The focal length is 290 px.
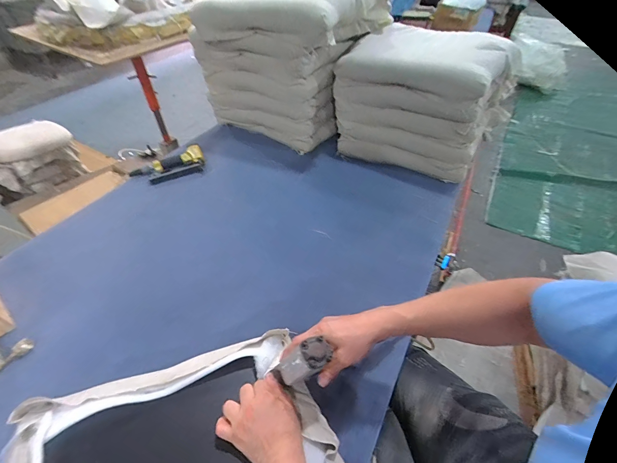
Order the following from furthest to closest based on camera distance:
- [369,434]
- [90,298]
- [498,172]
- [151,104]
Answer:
1. [498,172]
2. [151,104]
3. [90,298]
4. [369,434]

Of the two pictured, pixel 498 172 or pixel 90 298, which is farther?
pixel 498 172

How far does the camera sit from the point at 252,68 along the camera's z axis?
973mm

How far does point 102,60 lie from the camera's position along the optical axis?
41.57 inches

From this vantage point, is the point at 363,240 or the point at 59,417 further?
the point at 363,240

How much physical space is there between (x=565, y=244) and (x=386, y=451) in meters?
1.599

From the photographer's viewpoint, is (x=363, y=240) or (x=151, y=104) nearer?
(x=363, y=240)

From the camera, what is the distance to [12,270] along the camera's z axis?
74.3cm

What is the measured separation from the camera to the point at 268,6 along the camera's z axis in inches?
31.08

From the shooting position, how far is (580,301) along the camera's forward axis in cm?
32.1

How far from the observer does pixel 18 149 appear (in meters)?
1.658

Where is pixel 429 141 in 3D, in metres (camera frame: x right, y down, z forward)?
(0.387, -0.286, 0.940)

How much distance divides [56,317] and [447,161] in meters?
1.121

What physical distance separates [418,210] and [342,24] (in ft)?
2.077

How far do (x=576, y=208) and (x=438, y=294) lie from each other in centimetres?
213.6

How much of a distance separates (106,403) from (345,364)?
397 millimetres

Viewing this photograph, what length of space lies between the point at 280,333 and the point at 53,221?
1.635m

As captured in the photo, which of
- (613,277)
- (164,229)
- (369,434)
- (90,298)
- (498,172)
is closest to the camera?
(369,434)

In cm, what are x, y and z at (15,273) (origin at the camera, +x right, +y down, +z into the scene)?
(-73.6, 10.7, 74.0)

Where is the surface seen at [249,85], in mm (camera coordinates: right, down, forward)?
(-205, -506, 1024)

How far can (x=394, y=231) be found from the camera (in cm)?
84.9

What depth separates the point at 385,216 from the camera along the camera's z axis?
88.0 cm

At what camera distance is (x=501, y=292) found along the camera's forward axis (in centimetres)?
40.3
